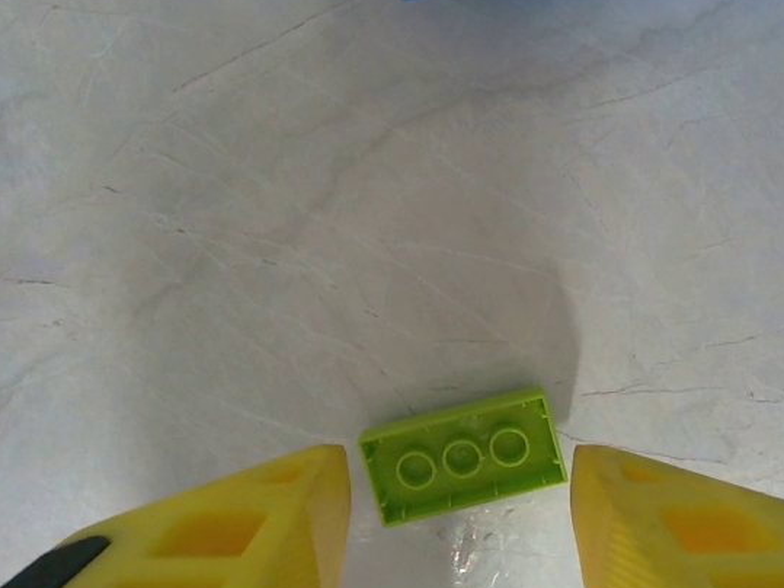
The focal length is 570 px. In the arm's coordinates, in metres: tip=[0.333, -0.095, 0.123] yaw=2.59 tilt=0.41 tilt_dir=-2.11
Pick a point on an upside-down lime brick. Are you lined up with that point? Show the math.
Upside-down lime brick: pixel (463, 456)
Spot straight below the gripper: (458, 350)
Gap right in the image ≈ 0.001 m
Gap up in the image ≈ -0.034 m
Image right, in the arm's axes = (cos(yaw), sin(yaw)) = (cos(2.59), sin(2.59)) = (-0.852, 0.524)
Image up, in the arm's axes = (-sin(yaw), cos(yaw)) = (-0.524, -0.852)
Move = gap right · image right + gap up · image up = 0.001 · (-0.852, 0.524) + (-0.034) · (-0.524, -0.852) = (0.017, 0.029) m
New position = tip + move = (0.333, -0.095) + (0.017, 0.029) = (0.350, -0.066) m
Length of the move = √(0.017² + 0.029²) = 0.034 m
Lined up (within 0.02 m)? 0.034 ≥ 0.02, so no
